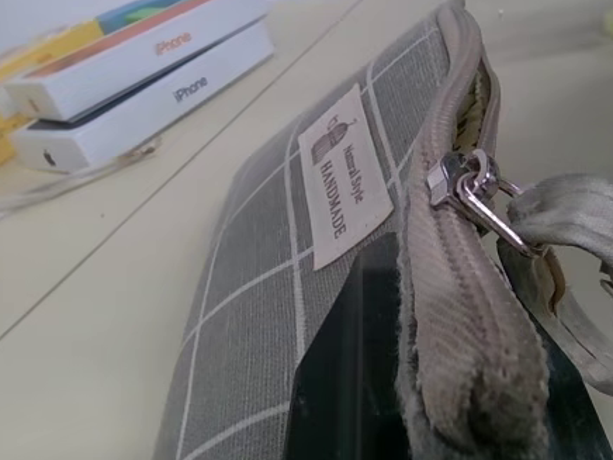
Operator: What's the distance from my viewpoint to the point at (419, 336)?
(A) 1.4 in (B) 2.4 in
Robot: (B)
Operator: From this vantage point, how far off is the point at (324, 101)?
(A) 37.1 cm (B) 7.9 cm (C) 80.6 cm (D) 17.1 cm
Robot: (D)
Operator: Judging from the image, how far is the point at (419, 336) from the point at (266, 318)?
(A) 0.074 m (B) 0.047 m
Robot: (A)
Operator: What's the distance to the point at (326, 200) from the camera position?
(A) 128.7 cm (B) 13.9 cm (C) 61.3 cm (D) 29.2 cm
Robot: (B)
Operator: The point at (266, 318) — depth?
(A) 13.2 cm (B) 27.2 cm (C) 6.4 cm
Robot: (A)
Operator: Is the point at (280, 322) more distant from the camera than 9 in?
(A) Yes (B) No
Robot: (B)
